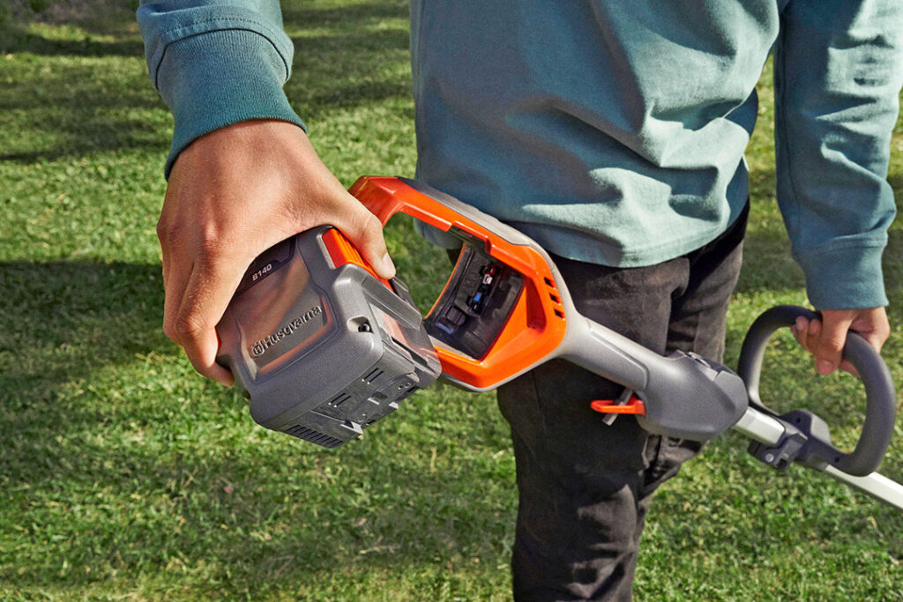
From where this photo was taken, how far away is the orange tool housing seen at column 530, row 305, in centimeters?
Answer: 93.8
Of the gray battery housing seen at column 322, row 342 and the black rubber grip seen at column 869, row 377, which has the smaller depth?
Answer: gray battery housing
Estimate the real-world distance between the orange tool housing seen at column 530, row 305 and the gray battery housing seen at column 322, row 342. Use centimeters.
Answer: 22.9
